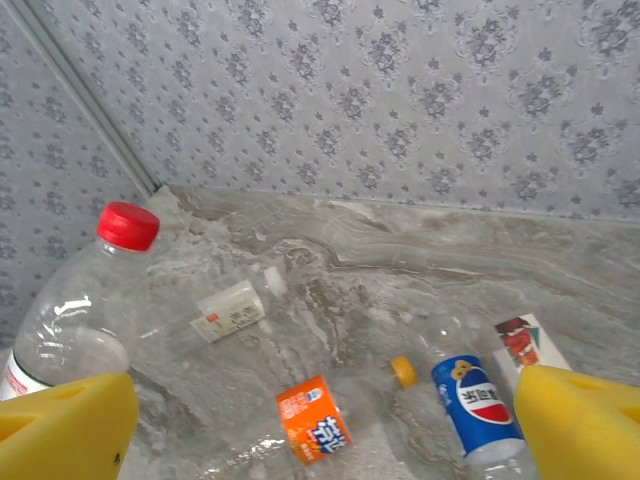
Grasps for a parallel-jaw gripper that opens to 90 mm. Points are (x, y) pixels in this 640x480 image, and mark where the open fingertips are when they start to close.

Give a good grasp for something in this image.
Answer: [[265, 297], [293, 284]]

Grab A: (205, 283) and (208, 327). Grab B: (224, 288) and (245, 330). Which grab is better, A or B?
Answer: B

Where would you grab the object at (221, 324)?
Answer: [[209, 293], [216, 343]]

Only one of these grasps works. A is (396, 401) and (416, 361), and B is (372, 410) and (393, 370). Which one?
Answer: A

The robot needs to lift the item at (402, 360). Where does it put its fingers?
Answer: [[388, 391], [421, 370]]

